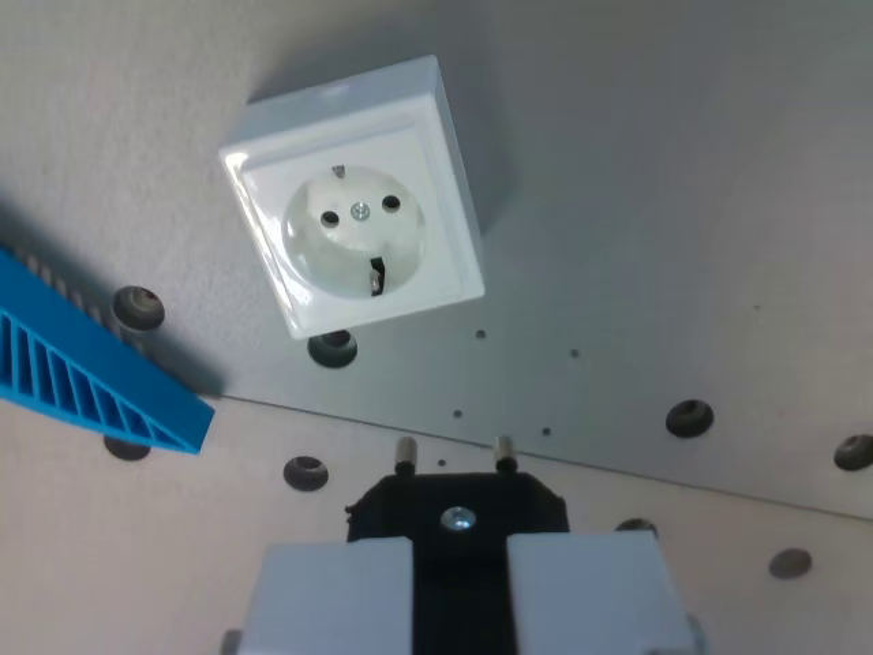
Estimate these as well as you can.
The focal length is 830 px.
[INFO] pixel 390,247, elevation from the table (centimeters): 3.4
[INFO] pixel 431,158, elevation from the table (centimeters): 4.9
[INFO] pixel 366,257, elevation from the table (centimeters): 3.4
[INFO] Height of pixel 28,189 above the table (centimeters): 0.0
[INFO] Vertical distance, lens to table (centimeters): 25.7
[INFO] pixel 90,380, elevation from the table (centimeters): 2.8
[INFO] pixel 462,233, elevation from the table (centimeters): 4.8
